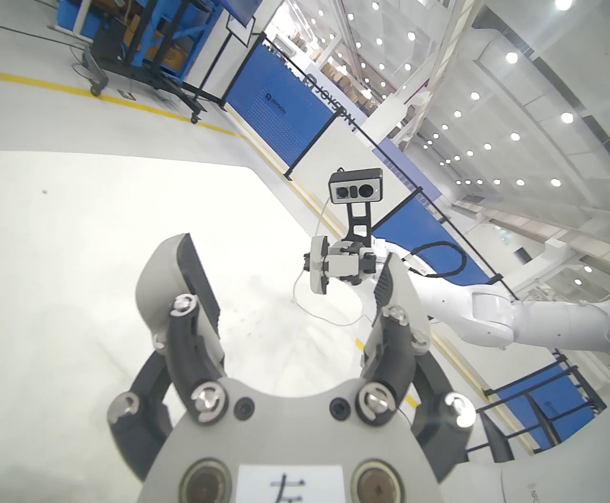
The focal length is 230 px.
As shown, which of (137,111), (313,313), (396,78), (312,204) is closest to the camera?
(313,313)

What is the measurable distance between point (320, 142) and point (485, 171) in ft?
16.080

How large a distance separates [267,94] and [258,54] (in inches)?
20.54

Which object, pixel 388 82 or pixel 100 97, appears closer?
pixel 100 97

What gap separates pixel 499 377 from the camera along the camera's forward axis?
10.746 ft

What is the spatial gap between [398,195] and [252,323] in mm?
2927

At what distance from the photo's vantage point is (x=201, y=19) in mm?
2153

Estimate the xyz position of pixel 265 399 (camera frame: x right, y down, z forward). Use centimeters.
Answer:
(-0.8, 4.0, 6.1)

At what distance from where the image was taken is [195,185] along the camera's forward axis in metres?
0.486

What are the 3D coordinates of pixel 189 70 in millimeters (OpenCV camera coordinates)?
(-1245, -2115, 2539)

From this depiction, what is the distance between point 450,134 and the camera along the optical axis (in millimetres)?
5324

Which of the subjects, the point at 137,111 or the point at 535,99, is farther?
the point at 535,99

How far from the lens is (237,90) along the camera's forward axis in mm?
3169

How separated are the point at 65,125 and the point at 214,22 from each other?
2.054m

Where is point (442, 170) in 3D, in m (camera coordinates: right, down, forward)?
(3.742, -2.071, 5.721)

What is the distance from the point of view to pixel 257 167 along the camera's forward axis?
277.6 centimetres

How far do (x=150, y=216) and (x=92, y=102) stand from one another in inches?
73.35

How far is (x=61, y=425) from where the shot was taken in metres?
0.163

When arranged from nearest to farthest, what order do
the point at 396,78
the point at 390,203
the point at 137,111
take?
the point at 137,111, the point at 390,203, the point at 396,78

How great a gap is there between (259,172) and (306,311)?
8.346ft

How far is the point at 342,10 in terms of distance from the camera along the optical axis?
14.978ft

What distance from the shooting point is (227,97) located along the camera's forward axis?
127.87 inches

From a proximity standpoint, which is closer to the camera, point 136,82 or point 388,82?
point 136,82
